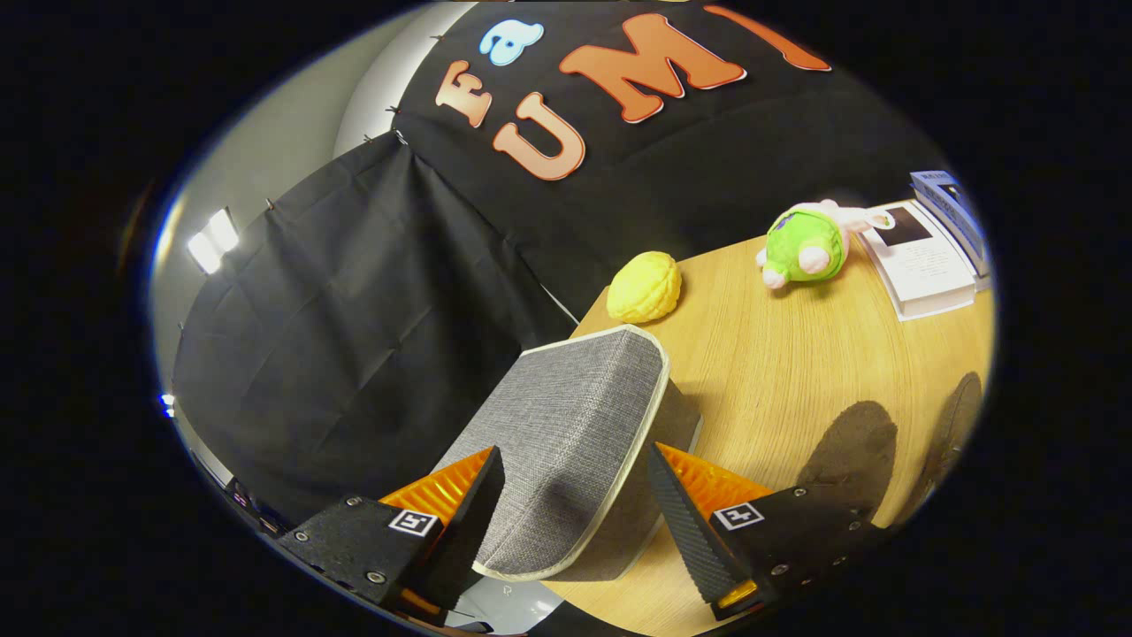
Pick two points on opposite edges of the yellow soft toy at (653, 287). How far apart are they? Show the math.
True span ≈ 14.0 cm
Edge pixels: (609, 287), (680, 287)
Span in the image = 680 - 609 = 71 px
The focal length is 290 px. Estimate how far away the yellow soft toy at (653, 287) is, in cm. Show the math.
Depth = focal length * true span / span in the image = 290 * 14.0 / 71 = 57.2 cm
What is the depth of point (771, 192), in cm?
48.4
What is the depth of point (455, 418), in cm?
88.6
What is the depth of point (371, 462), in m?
0.718
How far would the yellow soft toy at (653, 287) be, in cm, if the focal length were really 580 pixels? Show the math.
Depth = focal length * true span / span in the image = 580 * 14.0 / 71 = 114.4 cm
